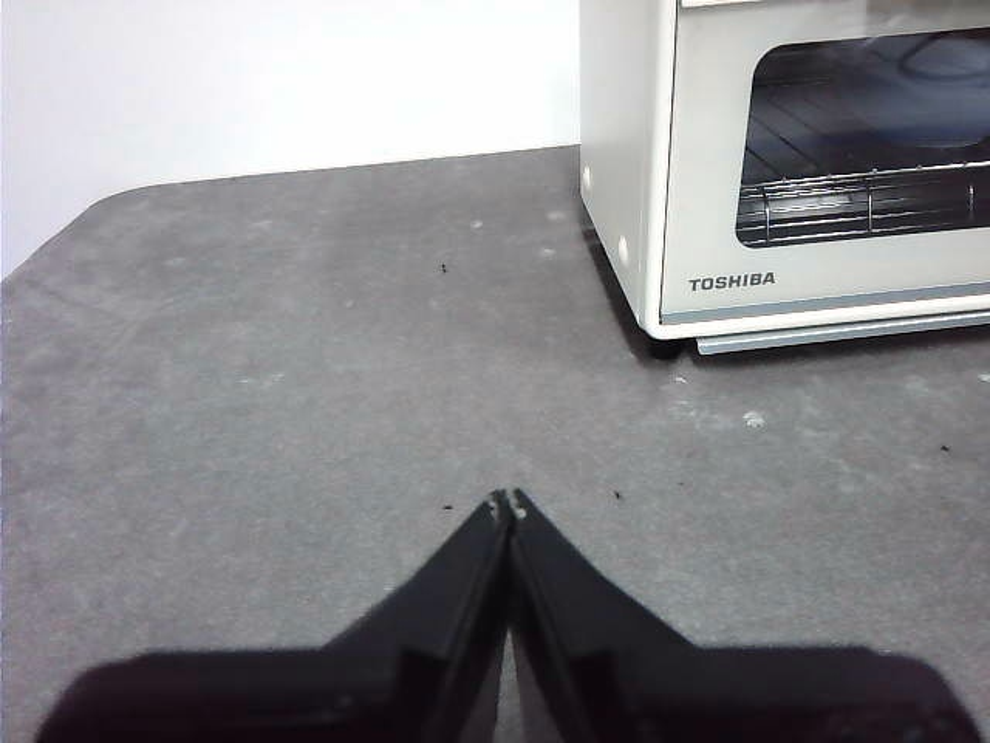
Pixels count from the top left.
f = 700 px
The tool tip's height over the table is 118 mm.
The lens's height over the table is 212 mm.
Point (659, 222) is 86 mm above the table.
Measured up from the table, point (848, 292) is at 38 mm.
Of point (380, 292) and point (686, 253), point (686, 253) is higher.
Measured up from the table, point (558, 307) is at 0 mm.
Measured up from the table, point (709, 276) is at 55 mm.
